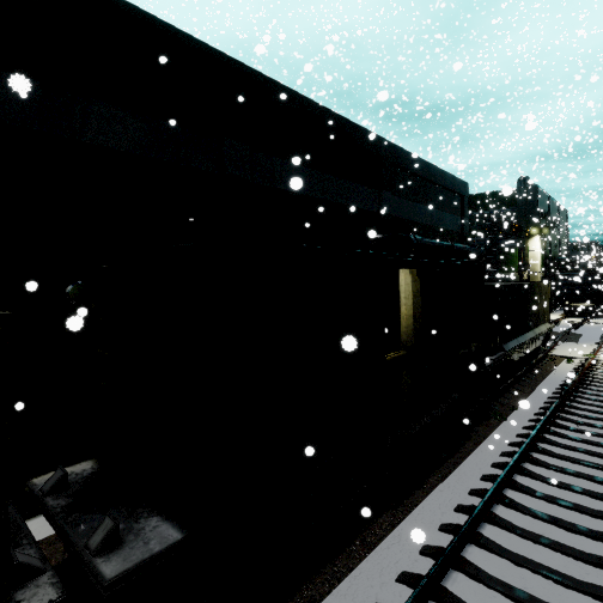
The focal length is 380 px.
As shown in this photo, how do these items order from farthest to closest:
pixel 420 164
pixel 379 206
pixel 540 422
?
pixel 420 164 → pixel 379 206 → pixel 540 422

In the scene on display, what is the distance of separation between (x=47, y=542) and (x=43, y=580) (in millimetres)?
3731

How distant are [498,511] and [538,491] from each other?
1383 millimetres

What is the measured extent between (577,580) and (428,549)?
2015mm

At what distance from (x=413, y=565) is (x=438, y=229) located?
1975 centimetres

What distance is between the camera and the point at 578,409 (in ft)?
43.9

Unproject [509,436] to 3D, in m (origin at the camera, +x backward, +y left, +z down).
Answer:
(-11.38, -5.87, 3.70)

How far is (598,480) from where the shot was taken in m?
8.78

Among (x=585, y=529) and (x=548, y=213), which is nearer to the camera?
(x=585, y=529)

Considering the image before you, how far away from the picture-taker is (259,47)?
435 cm

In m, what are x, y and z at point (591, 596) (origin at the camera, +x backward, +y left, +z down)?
(-5.77, -3.99, 4.00)

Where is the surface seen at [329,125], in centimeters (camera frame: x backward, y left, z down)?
(-1415, -109, -687)

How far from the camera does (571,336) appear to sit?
98.0 ft

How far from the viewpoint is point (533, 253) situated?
4422 cm

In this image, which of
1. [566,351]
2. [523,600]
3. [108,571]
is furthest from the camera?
[566,351]

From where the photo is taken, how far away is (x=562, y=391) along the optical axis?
14.4m

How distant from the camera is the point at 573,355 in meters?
22.1

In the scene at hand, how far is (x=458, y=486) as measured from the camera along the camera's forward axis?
8.77m

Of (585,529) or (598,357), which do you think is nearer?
(585,529)

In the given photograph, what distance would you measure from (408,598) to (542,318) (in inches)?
835

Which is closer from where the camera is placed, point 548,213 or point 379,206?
point 379,206

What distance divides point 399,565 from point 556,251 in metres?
60.4

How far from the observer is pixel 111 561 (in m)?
4.23
